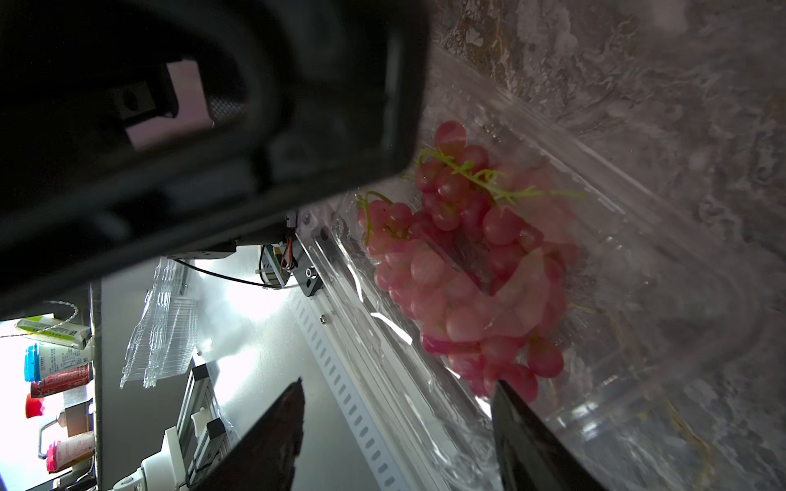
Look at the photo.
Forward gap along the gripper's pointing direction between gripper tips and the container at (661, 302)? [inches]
1.8 inches in the pointing direction.
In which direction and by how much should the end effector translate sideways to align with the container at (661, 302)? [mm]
From here, 129 millimetres to the right.
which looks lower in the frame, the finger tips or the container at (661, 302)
The finger tips are lower in the frame.
